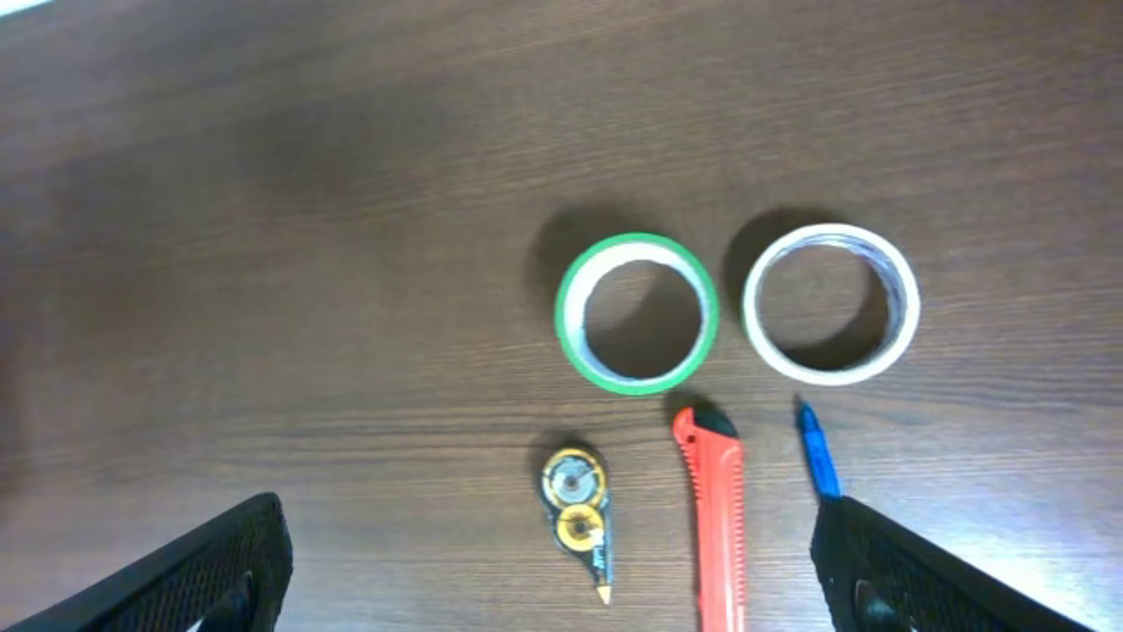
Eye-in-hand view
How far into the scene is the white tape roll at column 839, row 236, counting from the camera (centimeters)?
32.2
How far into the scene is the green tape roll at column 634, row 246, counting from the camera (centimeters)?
32.1
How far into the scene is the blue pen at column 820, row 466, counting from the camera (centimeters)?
32.6
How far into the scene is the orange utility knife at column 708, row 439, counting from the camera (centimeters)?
33.4
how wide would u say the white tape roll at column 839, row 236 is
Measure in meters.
0.093
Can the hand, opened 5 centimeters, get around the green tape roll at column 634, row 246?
No
